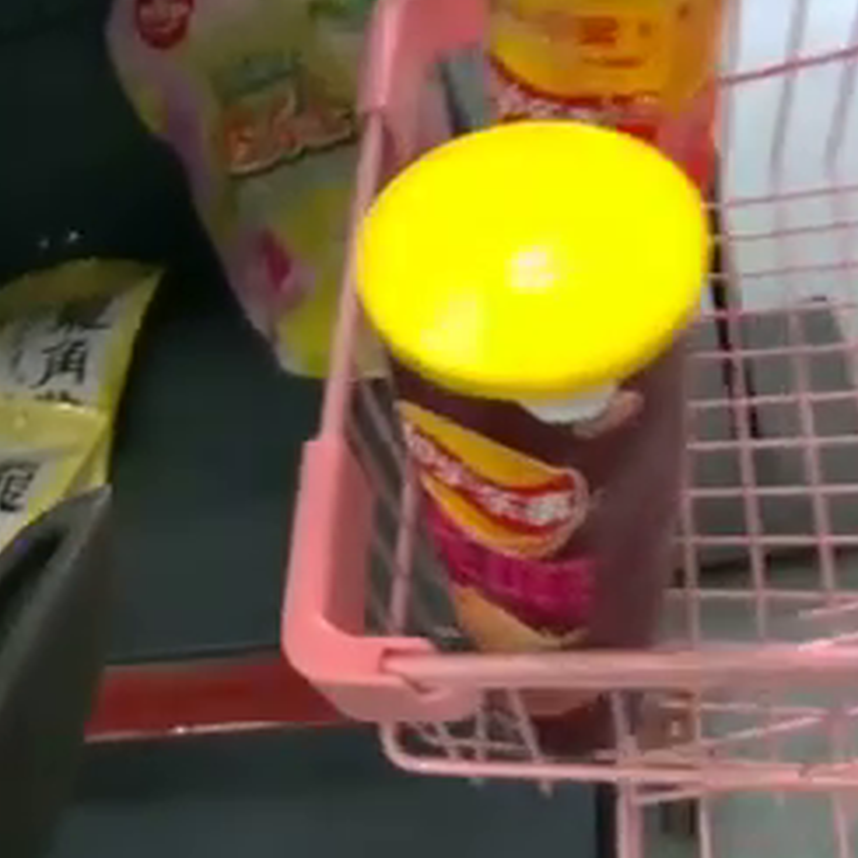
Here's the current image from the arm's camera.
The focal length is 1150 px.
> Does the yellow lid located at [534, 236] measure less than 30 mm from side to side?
Nope
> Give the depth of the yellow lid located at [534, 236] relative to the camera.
About 212 mm
